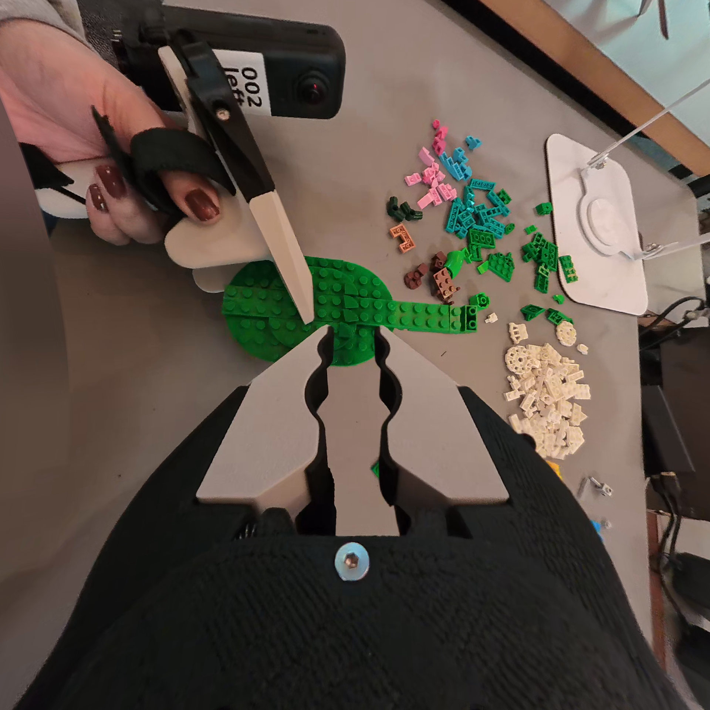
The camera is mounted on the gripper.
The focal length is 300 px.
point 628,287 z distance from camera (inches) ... 15.2
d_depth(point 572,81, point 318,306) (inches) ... 10.9
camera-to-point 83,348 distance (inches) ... 6.9
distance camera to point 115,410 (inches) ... 7.0
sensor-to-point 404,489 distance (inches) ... 2.8
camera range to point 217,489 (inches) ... 2.6
